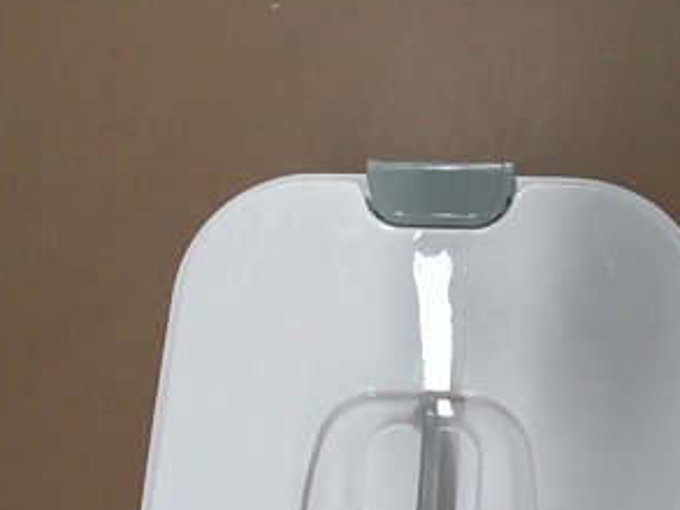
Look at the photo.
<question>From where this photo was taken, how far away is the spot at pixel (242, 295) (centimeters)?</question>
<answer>Roughly 40.5 centimeters.</answer>
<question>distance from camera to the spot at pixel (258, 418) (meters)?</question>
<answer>Depth: 0.385 meters.</answer>
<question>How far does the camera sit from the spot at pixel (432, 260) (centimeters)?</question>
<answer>Its depth is about 39.3 centimeters.</answer>
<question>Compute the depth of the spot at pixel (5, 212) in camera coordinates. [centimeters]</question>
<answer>The spot at pixel (5, 212) sits about 62.8 centimeters away.</answer>
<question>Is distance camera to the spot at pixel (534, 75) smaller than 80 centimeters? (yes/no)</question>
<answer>Yes</answer>
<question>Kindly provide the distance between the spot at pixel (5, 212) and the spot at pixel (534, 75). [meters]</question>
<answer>About 0.358 meters.</answer>
